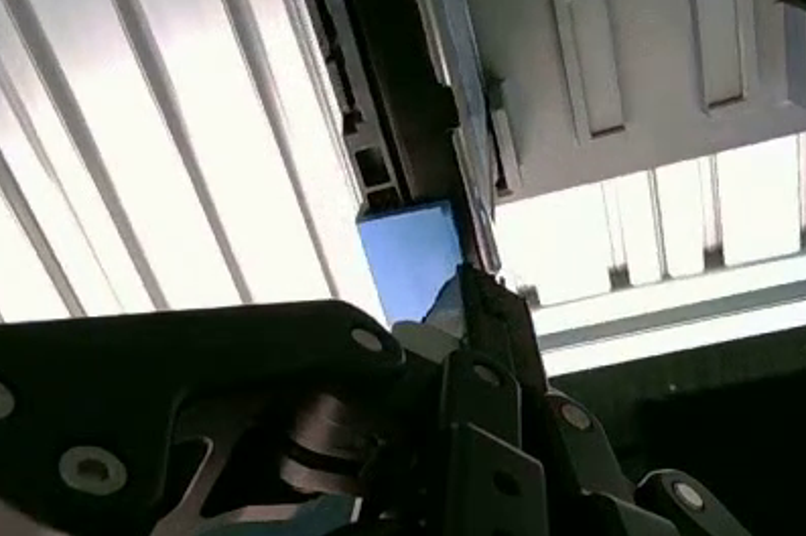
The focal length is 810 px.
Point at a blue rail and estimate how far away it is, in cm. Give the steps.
Position in the image: (417, 260)
Opposite edges: (371, 272), (461, 253)
Span in pixels = sqrt((461 - 371)^2 + (272 - 253)^2) = 92 px
Real span: about 2.0 cm
Depth = focal length * real span / span in pixels = 810 * 2.0 / 92 = 17.6 cm
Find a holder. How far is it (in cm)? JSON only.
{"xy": [731, 17], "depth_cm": 27.3}
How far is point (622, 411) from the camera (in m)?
1.352
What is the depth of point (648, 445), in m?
1.291
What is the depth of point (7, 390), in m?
0.080
